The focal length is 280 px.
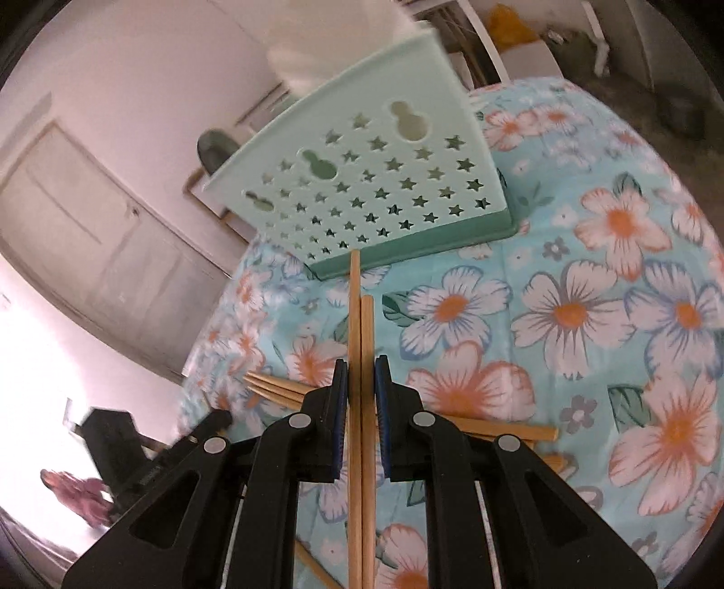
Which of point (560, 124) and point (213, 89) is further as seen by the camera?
point (213, 89)

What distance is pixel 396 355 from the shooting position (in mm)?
164

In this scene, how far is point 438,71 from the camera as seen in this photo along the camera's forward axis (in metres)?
0.088

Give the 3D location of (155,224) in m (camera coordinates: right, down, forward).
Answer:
(-1.319, -0.487, 1.419)

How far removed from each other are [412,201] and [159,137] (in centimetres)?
191.3

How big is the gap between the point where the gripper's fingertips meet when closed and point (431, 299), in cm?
7.2

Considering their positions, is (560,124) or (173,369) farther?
(173,369)

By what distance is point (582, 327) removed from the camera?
10.3 cm

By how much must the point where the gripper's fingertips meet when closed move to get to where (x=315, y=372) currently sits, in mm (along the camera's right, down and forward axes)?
(-31, 13, 58)

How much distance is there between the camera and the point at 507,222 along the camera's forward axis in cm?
16.2

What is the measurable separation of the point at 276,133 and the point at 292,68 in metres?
0.043

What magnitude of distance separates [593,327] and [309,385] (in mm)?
179

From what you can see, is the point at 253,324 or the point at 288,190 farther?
the point at 253,324

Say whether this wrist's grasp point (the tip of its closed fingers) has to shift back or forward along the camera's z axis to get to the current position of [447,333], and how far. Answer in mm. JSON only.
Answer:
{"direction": "forward", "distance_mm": 22}

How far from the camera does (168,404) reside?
1.321 m

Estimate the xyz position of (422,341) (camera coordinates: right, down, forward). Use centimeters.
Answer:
(3.7, 2.4, 15.8)

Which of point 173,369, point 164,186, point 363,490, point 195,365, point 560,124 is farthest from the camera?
point 173,369

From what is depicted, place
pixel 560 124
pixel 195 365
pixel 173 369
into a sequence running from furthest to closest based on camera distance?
pixel 173 369, pixel 195 365, pixel 560 124

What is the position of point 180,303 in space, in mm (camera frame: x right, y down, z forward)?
(-1185, 26, 1588)

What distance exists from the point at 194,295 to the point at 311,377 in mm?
1832

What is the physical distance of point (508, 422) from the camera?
4.22 inches

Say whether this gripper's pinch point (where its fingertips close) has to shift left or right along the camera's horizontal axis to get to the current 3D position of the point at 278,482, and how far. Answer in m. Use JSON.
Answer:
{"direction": "left", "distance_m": 0.020}

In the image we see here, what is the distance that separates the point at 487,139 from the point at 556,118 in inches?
3.21

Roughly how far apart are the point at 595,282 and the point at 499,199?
0.078 metres

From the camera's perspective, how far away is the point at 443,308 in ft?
0.533

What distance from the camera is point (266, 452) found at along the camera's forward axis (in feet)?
0.213

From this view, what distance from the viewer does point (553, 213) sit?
0.143 metres
